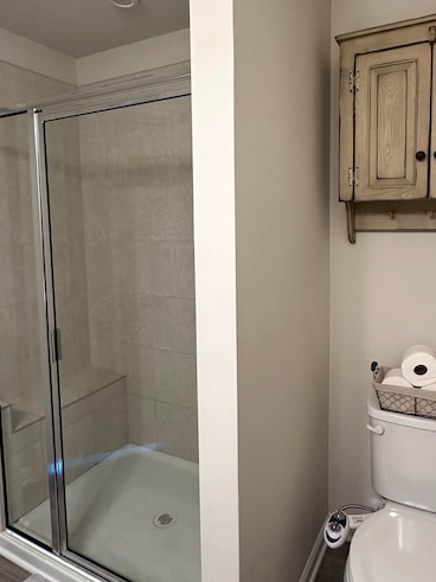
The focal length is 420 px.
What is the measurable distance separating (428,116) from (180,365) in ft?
5.51

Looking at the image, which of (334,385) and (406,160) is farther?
(334,385)

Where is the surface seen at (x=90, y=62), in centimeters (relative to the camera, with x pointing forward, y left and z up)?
(246, 76, 138)

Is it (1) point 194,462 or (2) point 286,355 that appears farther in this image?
(1) point 194,462

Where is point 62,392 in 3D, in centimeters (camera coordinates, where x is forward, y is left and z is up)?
(216, 75, -49)

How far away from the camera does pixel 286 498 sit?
146 centimetres

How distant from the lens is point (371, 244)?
170 centimetres

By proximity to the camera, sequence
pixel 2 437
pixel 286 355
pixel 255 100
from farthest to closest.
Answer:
pixel 2 437
pixel 286 355
pixel 255 100

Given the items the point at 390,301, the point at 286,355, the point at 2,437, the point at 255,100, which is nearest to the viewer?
the point at 255,100

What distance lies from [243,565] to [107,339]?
5.44 ft

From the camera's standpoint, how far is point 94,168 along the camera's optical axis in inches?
96.9

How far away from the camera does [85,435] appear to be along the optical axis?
238 centimetres

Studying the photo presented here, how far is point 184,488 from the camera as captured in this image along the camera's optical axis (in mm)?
2293

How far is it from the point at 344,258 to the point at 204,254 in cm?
95

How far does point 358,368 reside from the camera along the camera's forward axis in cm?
182

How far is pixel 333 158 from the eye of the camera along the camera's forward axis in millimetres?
1732

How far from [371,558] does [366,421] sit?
604 millimetres

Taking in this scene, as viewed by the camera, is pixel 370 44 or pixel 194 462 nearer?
pixel 370 44

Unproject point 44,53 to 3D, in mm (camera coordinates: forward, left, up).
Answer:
(2315, 970, 1344)

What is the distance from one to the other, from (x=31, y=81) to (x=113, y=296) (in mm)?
1277

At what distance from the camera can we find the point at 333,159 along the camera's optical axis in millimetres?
1732

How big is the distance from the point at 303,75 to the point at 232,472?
1271 mm

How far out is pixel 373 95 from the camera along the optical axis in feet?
4.64
